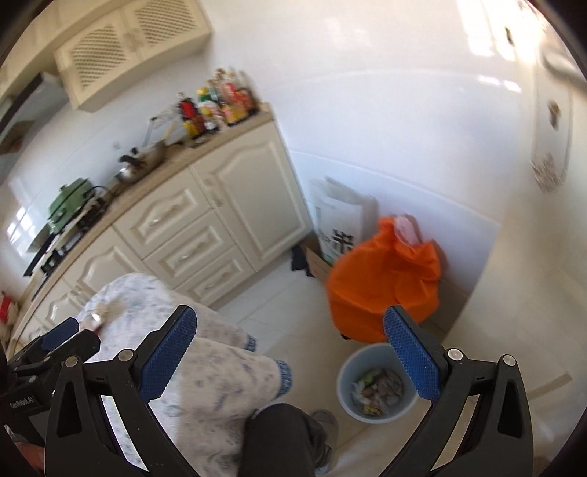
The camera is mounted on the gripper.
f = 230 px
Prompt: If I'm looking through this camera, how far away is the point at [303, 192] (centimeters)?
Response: 108.5 centimeters or so.

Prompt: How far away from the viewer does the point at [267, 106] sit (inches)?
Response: 32.2 inches or so.

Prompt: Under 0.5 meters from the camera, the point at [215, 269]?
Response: no

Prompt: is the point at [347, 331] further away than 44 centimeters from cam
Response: yes

